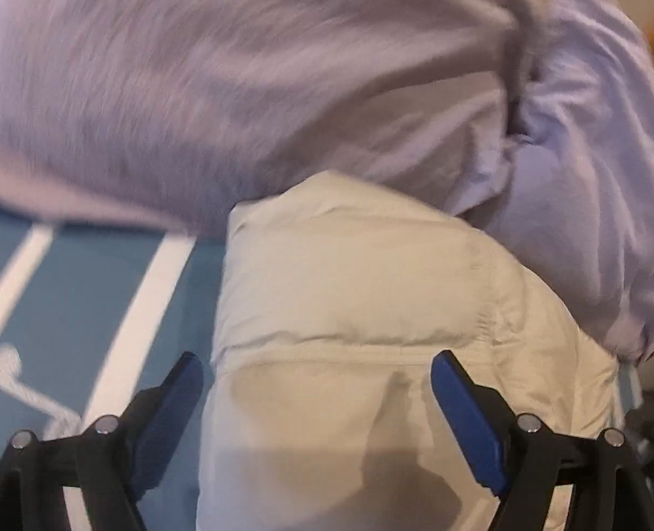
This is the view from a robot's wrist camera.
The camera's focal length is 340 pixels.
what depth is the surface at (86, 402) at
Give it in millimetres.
173
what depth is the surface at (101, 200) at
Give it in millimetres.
224
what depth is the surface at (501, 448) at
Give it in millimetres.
65
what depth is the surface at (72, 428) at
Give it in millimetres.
159
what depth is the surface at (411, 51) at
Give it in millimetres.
178
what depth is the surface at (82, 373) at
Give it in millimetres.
183
